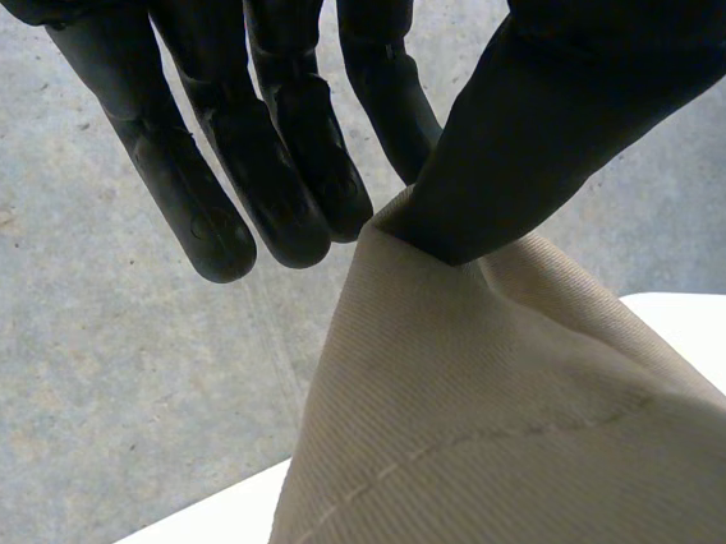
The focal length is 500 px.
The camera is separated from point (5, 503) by 55.8 centimeters.
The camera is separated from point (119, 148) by 60.3 centimeters.
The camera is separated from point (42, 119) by 57.1 centimeters.
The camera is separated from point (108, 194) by 59.8 centimeters.
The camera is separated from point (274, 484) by 62.9 centimeters.
